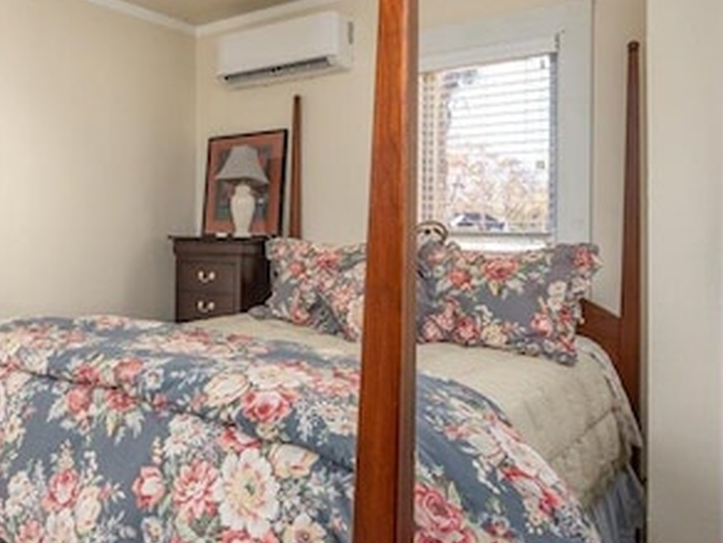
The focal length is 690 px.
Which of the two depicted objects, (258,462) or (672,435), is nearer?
(258,462)

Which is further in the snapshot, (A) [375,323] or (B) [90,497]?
(B) [90,497]

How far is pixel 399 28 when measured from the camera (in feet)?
2.93

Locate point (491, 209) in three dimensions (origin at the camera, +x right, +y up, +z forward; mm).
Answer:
(528, 278, 3194)

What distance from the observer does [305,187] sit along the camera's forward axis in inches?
142

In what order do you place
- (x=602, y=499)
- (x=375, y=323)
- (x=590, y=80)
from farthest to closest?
(x=590, y=80) > (x=602, y=499) > (x=375, y=323)

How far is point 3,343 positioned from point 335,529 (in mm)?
1044

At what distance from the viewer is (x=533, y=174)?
3120mm

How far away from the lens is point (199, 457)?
123 cm

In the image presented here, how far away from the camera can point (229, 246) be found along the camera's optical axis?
3.38 meters

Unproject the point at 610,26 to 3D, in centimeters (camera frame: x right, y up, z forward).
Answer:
(93, 97, 293)

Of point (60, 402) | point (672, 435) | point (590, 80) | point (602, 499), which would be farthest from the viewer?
point (590, 80)

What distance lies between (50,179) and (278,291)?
124 centimetres

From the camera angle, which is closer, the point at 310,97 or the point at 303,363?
the point at 303,363

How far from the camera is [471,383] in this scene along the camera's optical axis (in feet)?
6.48

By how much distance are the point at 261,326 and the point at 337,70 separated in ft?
4.61

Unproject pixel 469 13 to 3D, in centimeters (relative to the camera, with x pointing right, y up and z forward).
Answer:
(45, 116, 320)

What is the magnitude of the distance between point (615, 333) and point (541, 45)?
3.92ft

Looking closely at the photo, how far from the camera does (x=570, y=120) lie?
3.01 m

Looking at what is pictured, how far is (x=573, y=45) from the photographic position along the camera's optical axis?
2991 mm

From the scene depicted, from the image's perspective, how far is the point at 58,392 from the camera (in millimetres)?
1477

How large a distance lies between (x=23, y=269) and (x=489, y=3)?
2.42m

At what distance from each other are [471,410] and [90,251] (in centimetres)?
251
